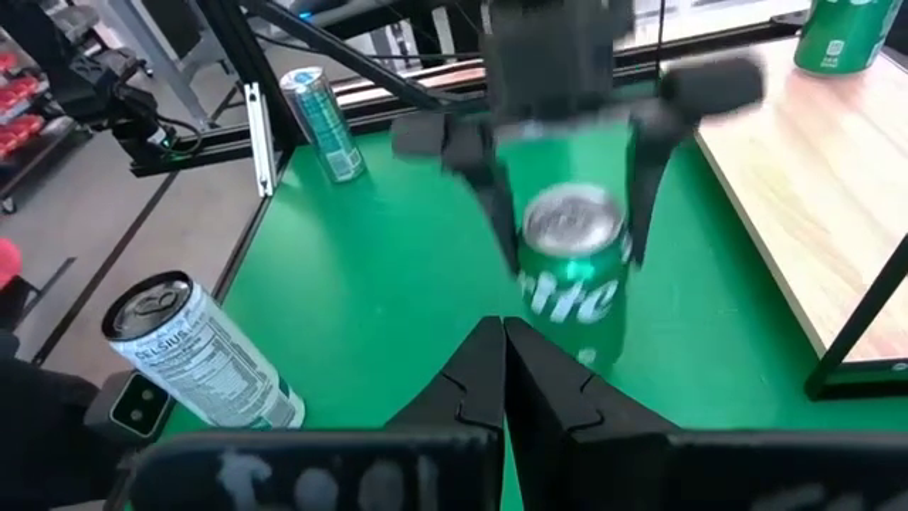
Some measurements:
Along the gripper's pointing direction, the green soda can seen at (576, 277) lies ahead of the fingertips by thirteen centimetres.
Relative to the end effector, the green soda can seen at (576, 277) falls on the right.
